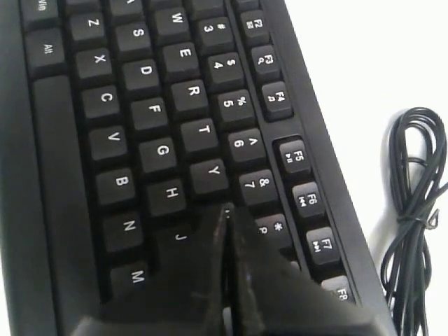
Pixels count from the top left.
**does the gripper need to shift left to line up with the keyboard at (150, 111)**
yes

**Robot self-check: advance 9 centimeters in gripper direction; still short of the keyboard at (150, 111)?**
no

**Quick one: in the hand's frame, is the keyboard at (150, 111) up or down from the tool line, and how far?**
up: 3.9 centimeters

